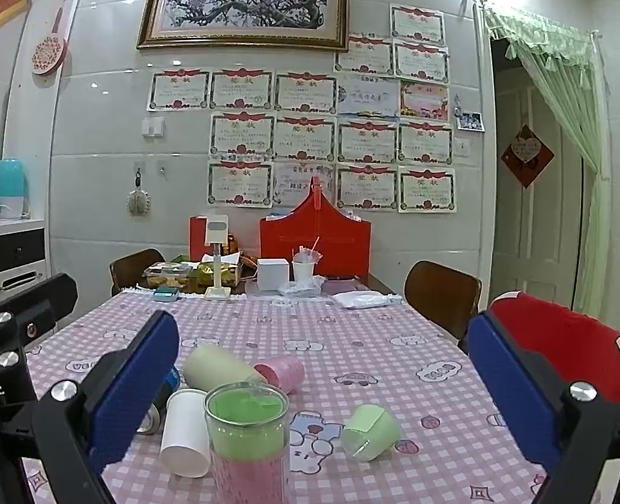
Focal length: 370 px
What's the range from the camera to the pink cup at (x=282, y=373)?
521 mm
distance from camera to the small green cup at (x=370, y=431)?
372 mm
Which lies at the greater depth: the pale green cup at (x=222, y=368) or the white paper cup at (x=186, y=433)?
the pale green cup
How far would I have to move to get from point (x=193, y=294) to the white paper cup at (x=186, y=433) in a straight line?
746 mm
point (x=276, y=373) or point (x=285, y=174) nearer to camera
point (x=276, y=373)
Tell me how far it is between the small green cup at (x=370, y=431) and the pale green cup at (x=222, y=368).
213 mm
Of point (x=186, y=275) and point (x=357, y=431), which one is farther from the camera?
point (x=186, y=275)
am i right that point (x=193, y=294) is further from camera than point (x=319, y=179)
no
